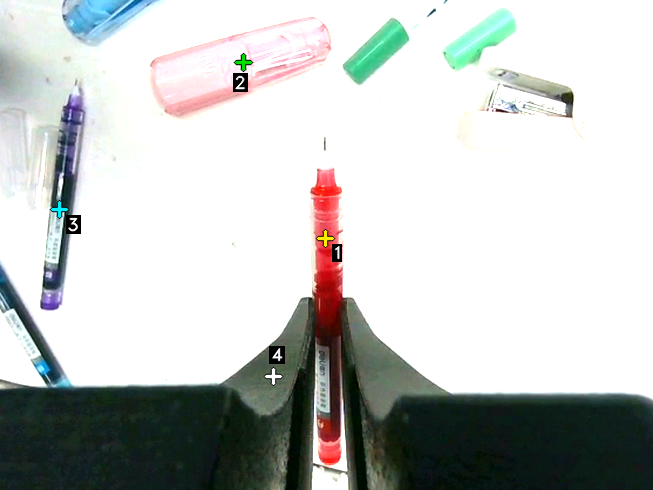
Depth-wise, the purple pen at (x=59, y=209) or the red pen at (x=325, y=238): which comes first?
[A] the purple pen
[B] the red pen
B
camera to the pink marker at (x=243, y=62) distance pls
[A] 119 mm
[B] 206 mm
B
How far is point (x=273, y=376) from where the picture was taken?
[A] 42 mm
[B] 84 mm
B
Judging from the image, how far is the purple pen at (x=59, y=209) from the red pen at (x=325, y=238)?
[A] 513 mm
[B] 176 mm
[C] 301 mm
B
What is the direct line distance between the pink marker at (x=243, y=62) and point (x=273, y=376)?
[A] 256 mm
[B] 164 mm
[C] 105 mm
B
